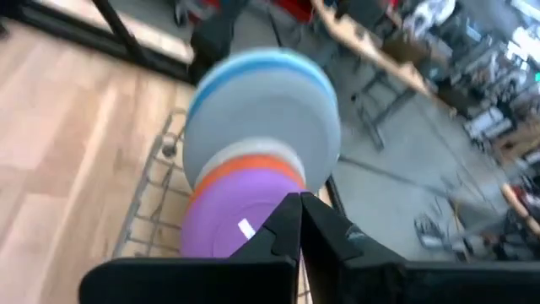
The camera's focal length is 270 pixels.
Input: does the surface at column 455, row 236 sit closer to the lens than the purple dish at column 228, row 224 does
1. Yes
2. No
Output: 2
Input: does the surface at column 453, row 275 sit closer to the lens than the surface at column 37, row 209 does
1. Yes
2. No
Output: 1
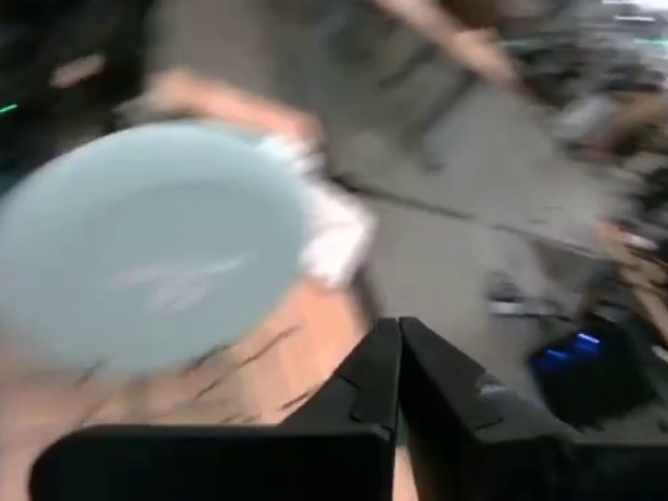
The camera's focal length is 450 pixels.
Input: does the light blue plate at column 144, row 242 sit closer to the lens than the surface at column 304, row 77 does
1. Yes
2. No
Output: 1
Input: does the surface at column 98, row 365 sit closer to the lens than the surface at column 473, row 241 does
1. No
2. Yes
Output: 2
